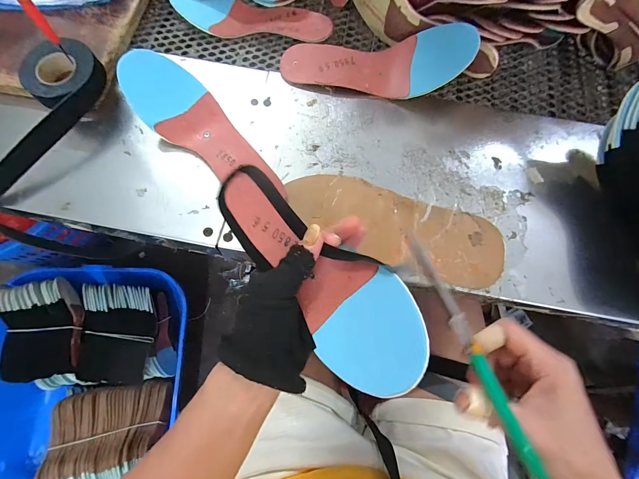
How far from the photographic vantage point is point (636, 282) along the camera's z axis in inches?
12.82

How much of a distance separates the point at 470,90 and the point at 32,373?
3.584 ft

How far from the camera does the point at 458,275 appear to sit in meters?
0.318

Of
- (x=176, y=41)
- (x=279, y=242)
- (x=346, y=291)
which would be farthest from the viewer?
(x=176, y=41)

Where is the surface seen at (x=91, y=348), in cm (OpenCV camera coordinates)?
(-56.9, 27.3, 77.9)

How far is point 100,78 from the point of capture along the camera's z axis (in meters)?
0.363

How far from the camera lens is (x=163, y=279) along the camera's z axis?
2.883 feet

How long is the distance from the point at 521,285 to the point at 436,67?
0.257 metres

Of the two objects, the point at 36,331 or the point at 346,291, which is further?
the point at 36,331

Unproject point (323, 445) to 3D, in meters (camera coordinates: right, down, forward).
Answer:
(0.005, 0.239, 0.361)

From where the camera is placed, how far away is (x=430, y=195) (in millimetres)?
343

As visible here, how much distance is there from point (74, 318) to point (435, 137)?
2.979 feet

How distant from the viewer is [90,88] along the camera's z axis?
1.139ft

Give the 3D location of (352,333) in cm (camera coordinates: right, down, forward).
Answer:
(2.2, 6.1, 20.4)

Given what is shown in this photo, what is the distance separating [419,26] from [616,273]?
36.9 cm

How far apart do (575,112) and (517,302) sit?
0.280 meters

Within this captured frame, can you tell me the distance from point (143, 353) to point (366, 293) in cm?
77.5

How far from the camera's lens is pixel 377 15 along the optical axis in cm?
41.8

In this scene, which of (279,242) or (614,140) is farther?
(614,140)

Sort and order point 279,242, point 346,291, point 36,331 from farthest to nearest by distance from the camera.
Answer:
1. point 36,331
2. point 279,242
3. point 346,291

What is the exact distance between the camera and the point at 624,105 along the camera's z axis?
300 mm

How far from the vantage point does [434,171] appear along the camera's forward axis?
353mm

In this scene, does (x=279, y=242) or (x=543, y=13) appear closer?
(x=279, y=242)
